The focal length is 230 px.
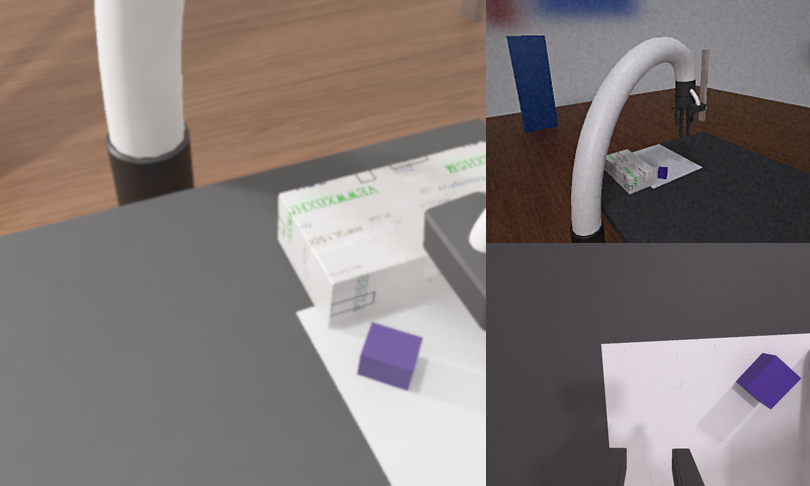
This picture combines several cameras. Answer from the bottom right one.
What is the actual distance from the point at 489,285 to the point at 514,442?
177 millimetres

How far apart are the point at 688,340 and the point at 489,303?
0.22 meters

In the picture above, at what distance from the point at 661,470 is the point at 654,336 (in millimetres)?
155

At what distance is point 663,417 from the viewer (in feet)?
0.86

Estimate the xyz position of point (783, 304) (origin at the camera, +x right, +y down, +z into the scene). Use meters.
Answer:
(0.143, -0.063, 0.245)

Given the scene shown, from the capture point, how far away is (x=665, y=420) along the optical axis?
264mm

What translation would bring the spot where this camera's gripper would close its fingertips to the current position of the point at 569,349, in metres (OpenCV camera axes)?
(-0.087, -0.068, 0.127)

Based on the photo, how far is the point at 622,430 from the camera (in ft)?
0.87

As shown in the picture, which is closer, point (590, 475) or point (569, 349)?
point (569, 349)

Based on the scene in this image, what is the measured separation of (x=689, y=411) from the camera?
0.26 metres

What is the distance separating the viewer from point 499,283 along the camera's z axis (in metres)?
0.25

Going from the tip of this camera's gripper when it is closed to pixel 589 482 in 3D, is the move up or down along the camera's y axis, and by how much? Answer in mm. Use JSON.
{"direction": "down", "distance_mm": 88}

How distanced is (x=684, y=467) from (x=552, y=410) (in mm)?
201

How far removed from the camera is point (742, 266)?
240 millimetres

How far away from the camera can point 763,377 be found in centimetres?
22.6

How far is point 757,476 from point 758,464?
0.57 inches

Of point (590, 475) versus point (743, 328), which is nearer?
point (743, 328)

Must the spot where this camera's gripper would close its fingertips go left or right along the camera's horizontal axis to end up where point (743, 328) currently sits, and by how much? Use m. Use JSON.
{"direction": "right", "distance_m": 0.101}

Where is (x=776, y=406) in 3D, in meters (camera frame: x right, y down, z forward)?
(0.143, 0.047, 0.259)

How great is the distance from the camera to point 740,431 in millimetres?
264

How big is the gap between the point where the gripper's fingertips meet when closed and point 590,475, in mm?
181

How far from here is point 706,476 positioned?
0.893 ft

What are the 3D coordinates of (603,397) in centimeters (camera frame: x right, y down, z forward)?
(-5.0, 3.7, 26.2)

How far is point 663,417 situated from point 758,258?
0.643ft
